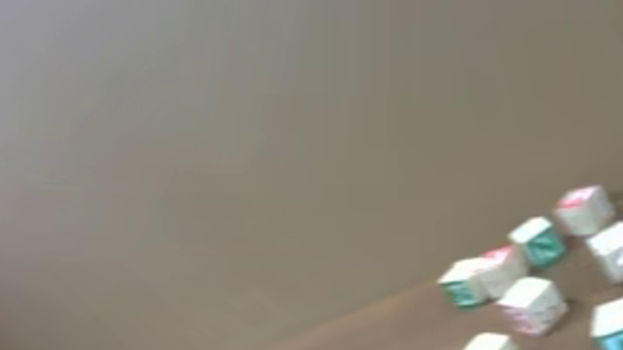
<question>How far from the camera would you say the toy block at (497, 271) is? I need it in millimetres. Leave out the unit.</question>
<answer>556</answer>
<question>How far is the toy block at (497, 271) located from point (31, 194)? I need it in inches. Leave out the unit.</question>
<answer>21.8</answer>
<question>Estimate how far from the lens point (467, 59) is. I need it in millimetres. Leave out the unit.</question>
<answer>588</answer>
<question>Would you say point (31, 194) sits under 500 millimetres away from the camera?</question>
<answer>No.</answer>
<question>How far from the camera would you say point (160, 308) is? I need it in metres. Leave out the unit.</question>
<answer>0.869</answer>
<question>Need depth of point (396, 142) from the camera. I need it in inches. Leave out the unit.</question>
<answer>25.6</answer>
